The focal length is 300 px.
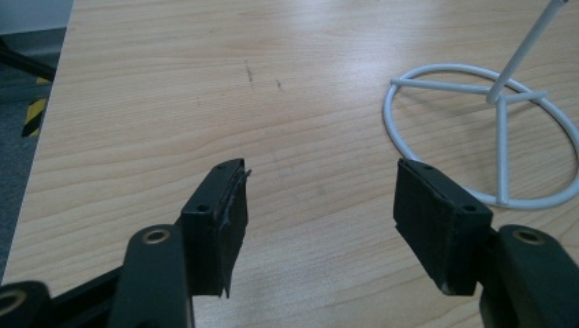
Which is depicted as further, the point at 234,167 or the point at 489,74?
the point at 489,74

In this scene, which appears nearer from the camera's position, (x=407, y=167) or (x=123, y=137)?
(x=407, y=167)

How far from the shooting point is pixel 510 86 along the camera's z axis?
0.24 m

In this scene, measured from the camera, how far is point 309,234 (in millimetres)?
162

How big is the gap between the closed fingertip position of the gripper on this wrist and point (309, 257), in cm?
6.4

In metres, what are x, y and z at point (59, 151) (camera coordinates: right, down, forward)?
(-0.150, -0.009, 0.191)

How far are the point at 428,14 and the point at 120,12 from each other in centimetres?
31.6

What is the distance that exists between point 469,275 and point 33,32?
1.55 m

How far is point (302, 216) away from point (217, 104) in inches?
4.29

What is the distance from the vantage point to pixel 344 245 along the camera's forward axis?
159 millimetres

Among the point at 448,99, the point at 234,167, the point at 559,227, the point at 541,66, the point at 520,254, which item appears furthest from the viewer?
the point at 541,66

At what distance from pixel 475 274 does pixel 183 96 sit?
0.698 feet

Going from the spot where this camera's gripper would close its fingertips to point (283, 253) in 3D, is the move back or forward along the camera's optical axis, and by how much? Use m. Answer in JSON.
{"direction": "forward", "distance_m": 0.044}

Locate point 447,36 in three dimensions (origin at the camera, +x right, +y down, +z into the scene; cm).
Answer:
(15.4, -12.5, 28.8)

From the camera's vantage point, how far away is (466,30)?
0.29 metres

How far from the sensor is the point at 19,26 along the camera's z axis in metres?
1.11

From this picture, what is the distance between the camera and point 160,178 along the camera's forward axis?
0.595ft

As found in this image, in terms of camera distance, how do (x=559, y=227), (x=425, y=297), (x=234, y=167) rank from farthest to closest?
(x=559, y=227)
(x=425, y=297)
(x=234, y=167)

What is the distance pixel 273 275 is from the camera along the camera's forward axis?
0.15m

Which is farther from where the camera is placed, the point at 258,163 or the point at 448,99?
the point at 448,99

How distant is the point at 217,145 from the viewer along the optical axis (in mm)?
197

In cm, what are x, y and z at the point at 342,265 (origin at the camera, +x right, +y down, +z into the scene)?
(2.7, 5.2, 15.3)

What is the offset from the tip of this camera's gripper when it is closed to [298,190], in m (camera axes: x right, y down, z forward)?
(-0.005, 0.014, 0.067)

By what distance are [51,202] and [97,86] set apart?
0.336 feet

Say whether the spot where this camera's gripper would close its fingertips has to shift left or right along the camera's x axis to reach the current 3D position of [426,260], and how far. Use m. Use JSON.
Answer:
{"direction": "right", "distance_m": 0.030}

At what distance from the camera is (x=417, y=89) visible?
23.8 cm

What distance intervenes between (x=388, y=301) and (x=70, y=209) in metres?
0.18
